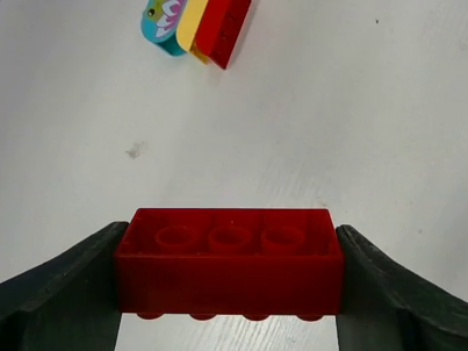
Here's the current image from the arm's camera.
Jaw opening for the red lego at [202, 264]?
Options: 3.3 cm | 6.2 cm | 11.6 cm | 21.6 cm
3.3 cm
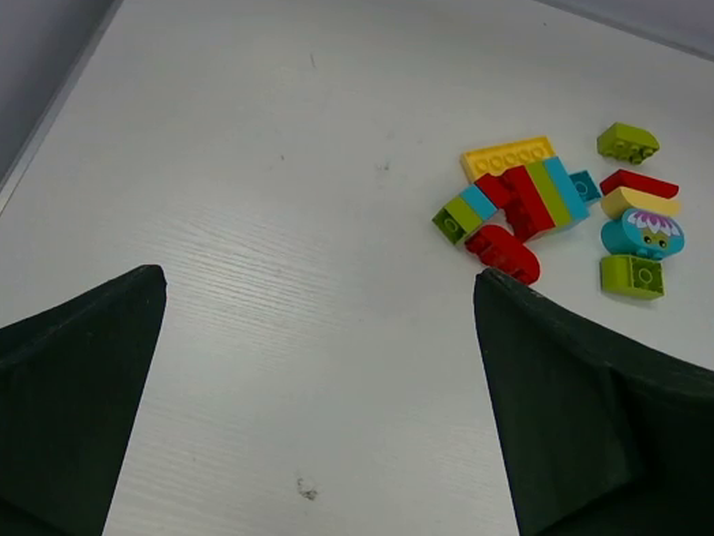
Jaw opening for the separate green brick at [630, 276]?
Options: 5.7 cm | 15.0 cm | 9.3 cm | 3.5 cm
3.5 cm
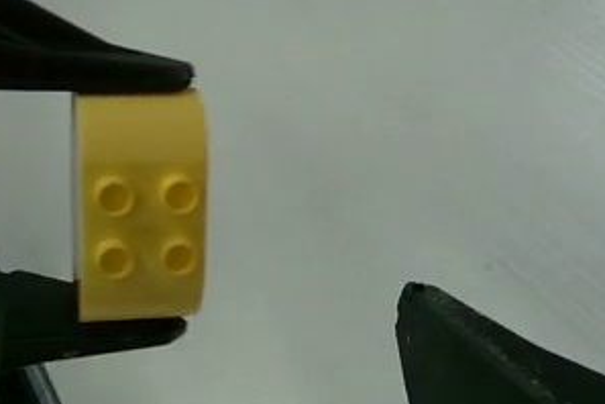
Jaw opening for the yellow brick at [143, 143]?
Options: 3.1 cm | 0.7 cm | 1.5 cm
3.1 cm
